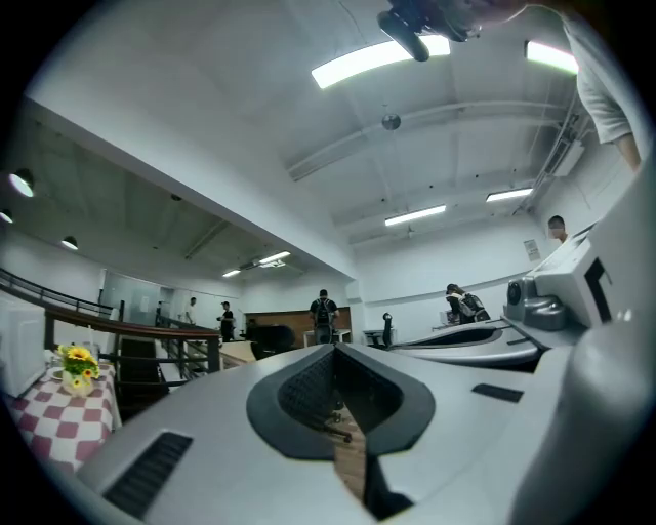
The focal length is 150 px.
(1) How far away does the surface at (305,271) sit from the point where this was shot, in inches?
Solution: I'd say 200 in.
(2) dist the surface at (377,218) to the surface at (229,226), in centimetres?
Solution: Around 353 cm, point to point.
